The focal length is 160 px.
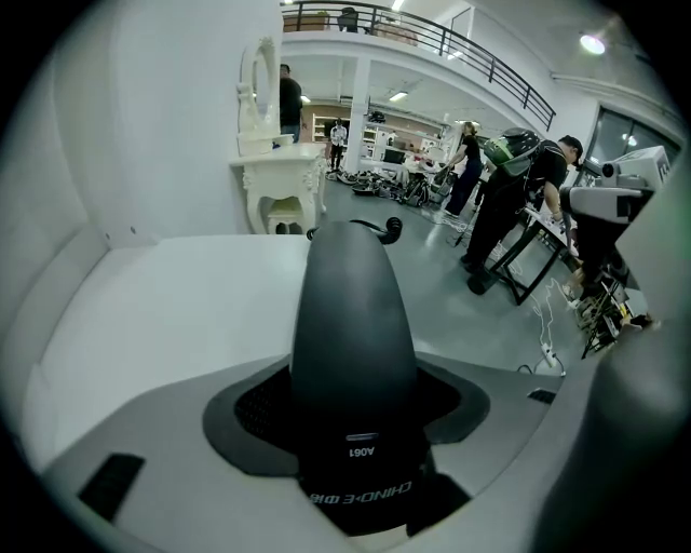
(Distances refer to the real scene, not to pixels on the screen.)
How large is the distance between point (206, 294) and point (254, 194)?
34.61 inches

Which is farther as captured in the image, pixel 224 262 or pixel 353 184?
pixel 353 184

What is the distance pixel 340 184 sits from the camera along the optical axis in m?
2.58

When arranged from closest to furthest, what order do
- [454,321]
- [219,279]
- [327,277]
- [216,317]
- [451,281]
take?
[327,277] → [216,317] → [219,279] → [454,321] → [451,281]

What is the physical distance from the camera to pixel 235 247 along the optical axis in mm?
184

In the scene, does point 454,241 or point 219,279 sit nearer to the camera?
point 219,279

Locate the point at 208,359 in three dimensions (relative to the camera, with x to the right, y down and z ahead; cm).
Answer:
(-10.3, 6.3, 9.3)

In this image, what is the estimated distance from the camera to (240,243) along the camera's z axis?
19.1cm

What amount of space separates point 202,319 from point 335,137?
467.7 cm

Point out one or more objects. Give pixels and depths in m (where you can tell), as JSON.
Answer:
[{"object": "handset", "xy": [351, 324]}, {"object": "white dressing table", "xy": [275, 174], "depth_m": 0.722}]

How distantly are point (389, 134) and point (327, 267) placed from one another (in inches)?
155.83

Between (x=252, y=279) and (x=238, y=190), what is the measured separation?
0.92 m

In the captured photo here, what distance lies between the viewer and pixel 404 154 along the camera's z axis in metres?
2.84

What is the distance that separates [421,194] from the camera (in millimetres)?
2180

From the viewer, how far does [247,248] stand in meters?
0.18

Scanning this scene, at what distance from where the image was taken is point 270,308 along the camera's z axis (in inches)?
5.16

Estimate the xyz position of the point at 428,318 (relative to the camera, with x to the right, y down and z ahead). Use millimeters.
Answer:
(548, 284, 1010)

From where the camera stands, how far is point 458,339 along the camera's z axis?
2.981 ft
